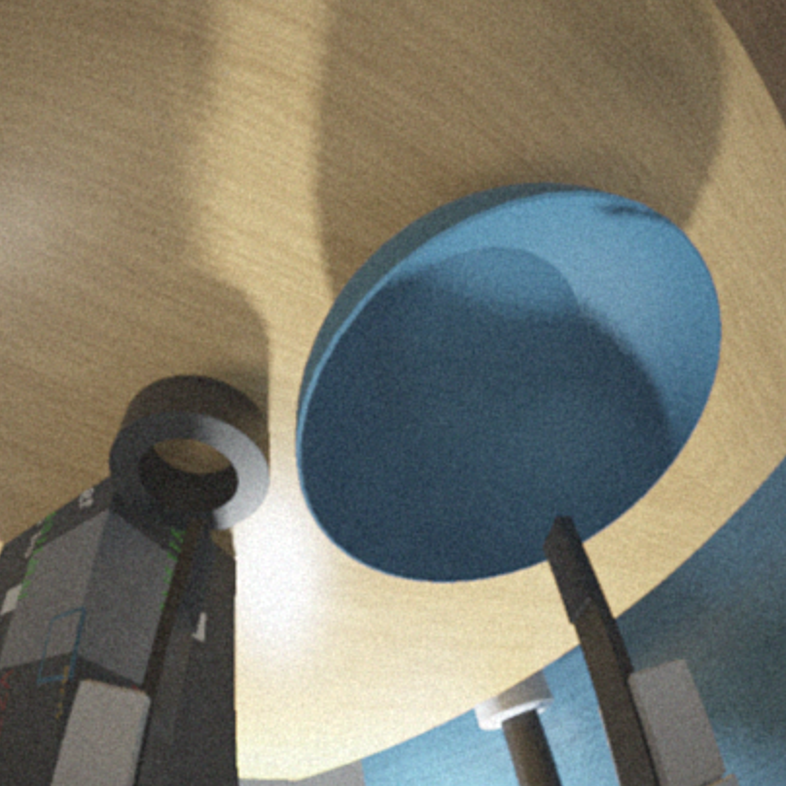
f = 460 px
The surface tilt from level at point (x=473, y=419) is 0°.
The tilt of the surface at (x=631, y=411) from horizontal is 62°.
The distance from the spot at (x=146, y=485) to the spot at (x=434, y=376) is 3.9 inches.
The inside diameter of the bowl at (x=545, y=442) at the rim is 4.7 inches.
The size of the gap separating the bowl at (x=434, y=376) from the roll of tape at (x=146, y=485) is 0.7 inches.
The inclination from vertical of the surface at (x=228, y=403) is 0°.
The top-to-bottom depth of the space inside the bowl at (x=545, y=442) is 1.7 inches.
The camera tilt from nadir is 37°.
